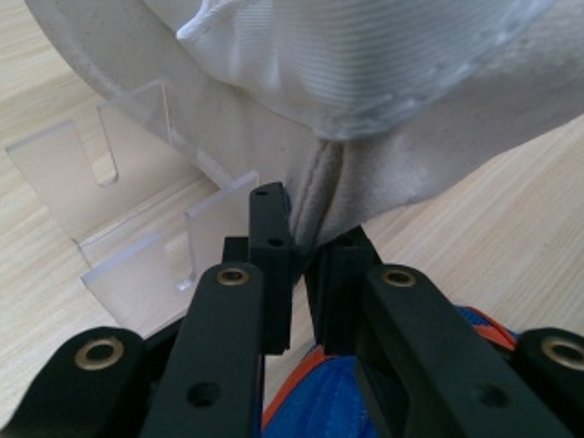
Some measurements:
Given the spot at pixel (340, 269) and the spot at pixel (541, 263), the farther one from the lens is the spot at pixel (541, 263).
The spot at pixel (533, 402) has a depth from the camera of 5.0cm.
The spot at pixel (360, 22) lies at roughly 7.0cm from the camera.
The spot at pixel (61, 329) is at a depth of 16.8cm.
